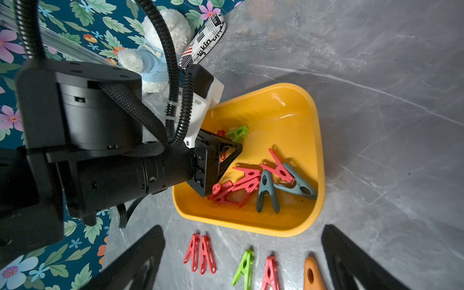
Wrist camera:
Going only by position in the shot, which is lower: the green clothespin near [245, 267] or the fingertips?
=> the green clothespin near [245, 267]
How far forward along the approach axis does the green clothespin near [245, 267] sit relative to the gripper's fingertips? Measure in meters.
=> 0.07m
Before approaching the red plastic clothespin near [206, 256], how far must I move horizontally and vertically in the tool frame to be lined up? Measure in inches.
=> left: 2in and down: 8in
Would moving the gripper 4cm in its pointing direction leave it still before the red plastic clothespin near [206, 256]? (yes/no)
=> yes
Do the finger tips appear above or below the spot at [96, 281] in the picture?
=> above
